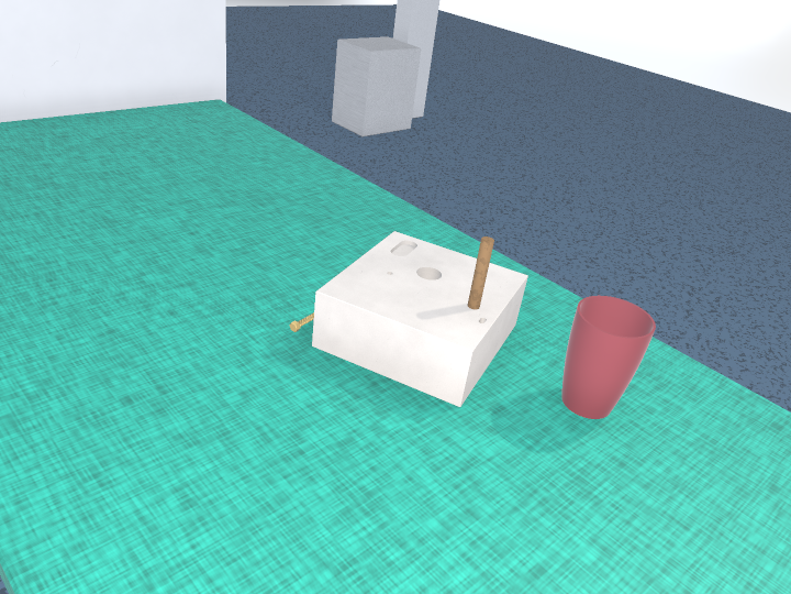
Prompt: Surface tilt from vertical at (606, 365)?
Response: 4°

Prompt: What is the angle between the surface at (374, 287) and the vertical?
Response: 90°

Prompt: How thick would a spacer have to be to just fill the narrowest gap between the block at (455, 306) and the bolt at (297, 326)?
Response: 15mm

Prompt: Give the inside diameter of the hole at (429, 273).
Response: 21mm

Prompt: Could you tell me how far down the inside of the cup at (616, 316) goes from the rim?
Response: 77mm

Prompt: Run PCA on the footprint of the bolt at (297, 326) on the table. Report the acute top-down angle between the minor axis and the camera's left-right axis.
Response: 32°

